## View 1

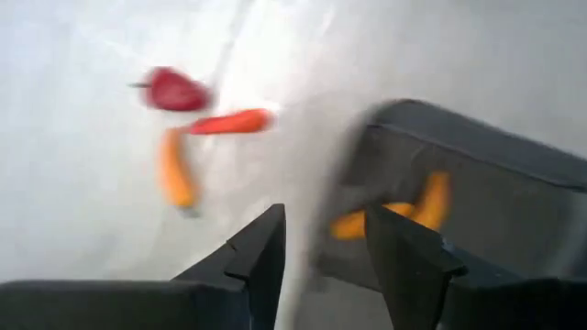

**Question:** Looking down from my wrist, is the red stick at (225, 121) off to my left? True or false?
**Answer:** True

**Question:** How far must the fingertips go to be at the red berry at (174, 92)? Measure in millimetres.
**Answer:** 136 mm

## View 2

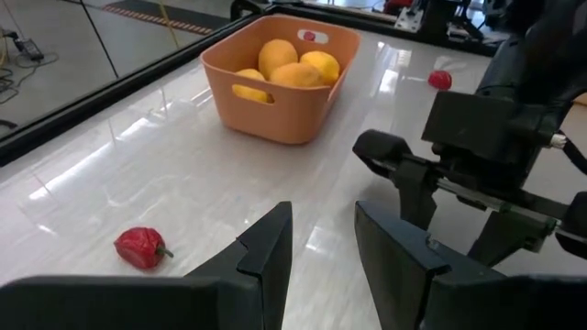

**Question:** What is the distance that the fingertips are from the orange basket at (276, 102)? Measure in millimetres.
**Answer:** 211 mm

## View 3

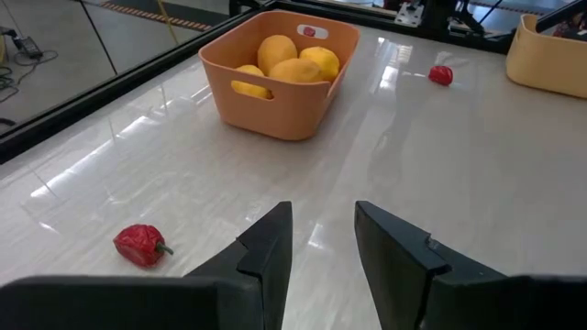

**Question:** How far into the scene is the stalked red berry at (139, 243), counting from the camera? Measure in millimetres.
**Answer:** 216 mm

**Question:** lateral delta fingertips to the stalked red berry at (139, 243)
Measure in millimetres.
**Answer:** Left: 125 mm

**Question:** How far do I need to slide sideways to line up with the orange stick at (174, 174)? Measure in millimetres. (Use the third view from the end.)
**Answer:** Left: 97 mm

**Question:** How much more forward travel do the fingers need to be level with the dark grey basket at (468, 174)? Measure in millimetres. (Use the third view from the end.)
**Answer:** 106 mm

